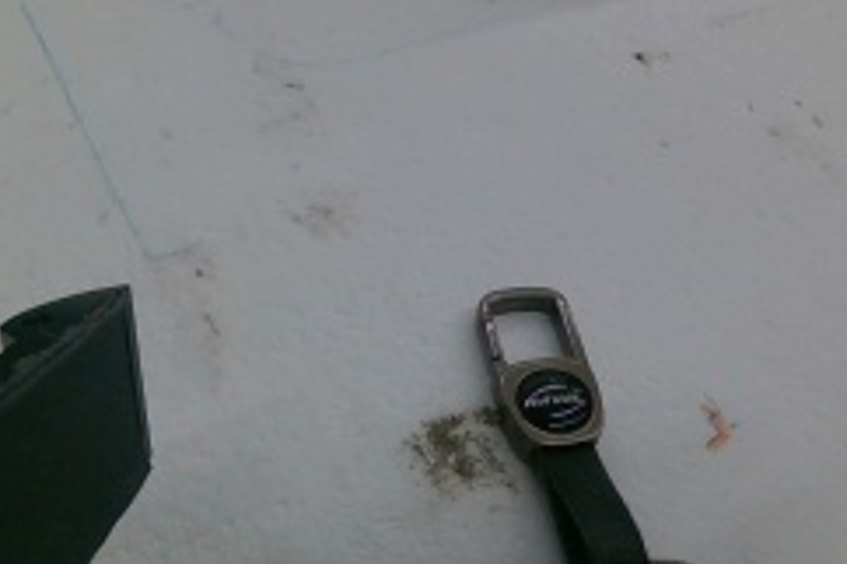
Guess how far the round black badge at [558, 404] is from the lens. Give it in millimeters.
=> 156
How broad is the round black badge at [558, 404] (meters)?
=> 0.015
